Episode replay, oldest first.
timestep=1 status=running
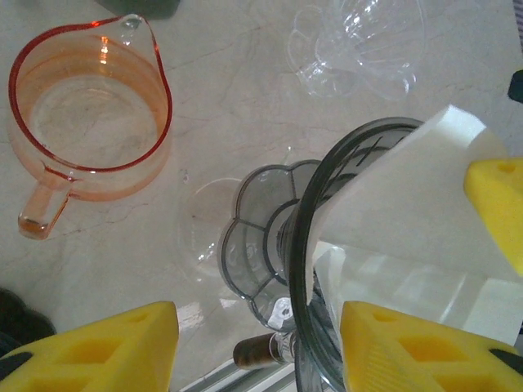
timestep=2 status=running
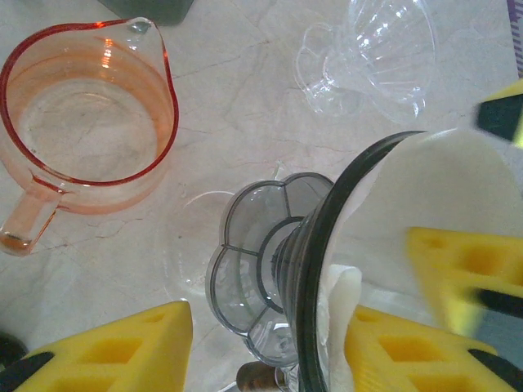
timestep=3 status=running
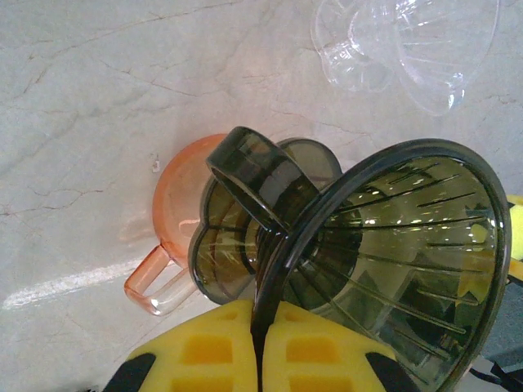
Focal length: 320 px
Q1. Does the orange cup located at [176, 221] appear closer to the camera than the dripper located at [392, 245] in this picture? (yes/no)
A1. no

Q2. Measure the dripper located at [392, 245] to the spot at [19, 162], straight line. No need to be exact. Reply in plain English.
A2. My estimate is 20 centimetres.

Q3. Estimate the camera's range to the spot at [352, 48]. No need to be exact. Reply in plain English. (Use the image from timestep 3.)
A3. Its depth is about 26 centimetres.

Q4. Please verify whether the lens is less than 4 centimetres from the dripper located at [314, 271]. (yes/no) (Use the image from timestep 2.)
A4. no

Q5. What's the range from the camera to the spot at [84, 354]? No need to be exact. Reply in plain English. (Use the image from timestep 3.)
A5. 22 centimetres from the camera.

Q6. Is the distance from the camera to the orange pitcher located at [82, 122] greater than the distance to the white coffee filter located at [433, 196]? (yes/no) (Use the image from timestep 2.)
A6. yes

